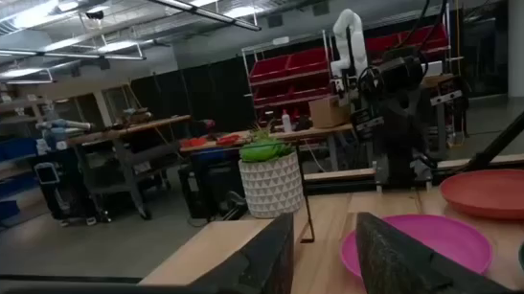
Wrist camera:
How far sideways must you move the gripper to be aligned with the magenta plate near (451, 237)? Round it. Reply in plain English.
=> My estimate is 21 centimeters to the right.
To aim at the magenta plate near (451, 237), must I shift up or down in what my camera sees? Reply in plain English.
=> The answer is down.
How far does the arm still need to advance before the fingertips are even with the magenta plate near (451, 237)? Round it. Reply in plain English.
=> Estimated 30 centimeters.
